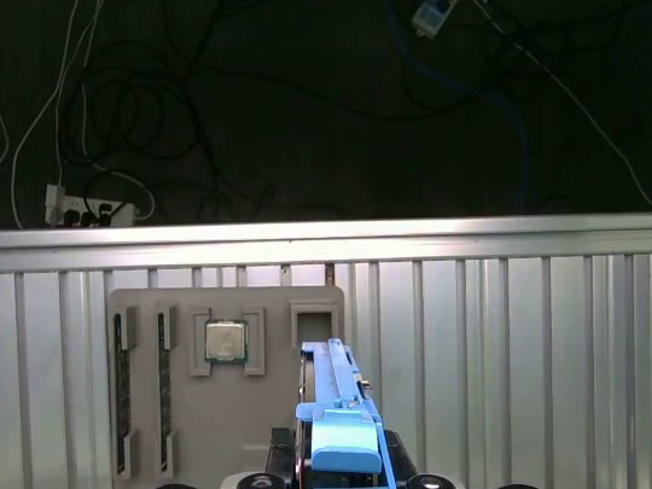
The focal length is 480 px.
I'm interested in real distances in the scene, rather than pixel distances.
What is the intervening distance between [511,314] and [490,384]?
0.222ft

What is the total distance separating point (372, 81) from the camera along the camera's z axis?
1299 mm

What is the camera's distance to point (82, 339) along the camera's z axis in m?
0.42

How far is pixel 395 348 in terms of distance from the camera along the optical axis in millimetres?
436

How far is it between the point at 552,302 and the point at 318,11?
110.2 cm

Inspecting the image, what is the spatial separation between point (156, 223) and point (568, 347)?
1.06 m

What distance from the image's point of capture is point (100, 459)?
1.370ft

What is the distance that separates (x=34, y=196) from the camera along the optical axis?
124.0 cm

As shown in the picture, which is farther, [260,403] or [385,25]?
[385,25]

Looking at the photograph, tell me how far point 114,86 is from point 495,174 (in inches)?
41.32

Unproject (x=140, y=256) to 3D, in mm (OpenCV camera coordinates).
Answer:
(-167, 11, 424)

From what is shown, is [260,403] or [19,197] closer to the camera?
[260,403]

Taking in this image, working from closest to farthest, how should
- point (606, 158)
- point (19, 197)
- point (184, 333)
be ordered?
point (184, 333) → point (19, 197) → point (606, 158)

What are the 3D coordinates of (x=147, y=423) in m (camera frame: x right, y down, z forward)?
(-0.158, 0.158, 0.409)

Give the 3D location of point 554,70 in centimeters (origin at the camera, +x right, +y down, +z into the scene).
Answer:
(62.2, -47.3, 133.3)

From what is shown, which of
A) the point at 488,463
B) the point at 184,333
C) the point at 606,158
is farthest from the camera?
the point at 606,158

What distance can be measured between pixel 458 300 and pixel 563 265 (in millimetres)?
104

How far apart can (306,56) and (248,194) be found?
40.0 cm

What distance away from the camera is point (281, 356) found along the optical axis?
41.8 centimetres

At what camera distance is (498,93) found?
132.3 centimetres

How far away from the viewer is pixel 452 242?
44.1 cm

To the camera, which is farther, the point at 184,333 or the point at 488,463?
the point at 488,463

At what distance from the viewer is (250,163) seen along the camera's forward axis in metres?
1.27
